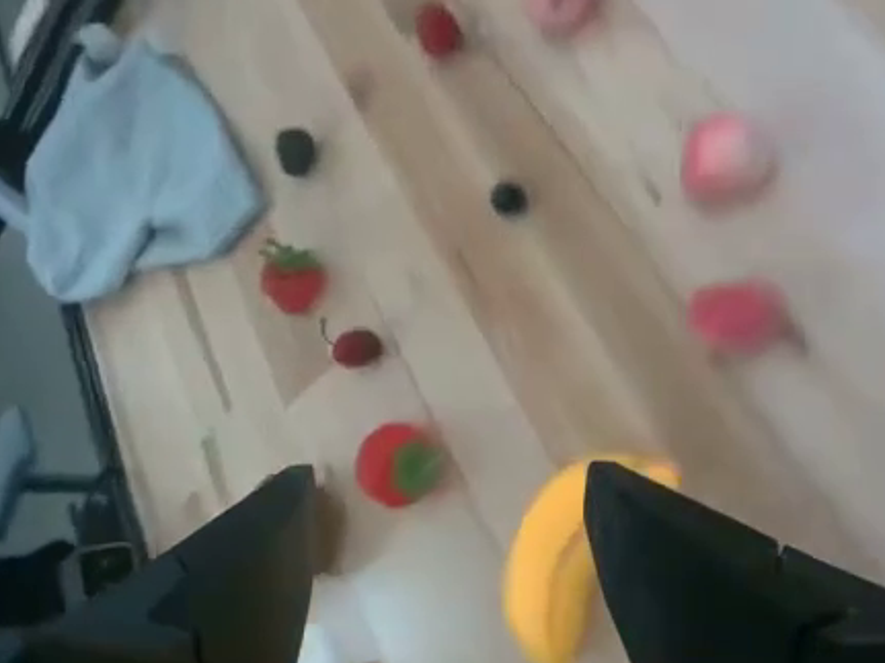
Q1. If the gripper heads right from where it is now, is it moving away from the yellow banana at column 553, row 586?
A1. No

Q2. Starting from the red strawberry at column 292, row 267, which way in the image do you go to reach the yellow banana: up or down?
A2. Down

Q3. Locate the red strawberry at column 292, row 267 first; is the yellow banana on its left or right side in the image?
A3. Right

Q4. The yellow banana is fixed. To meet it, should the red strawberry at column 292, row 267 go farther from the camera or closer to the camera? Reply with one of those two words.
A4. Closer

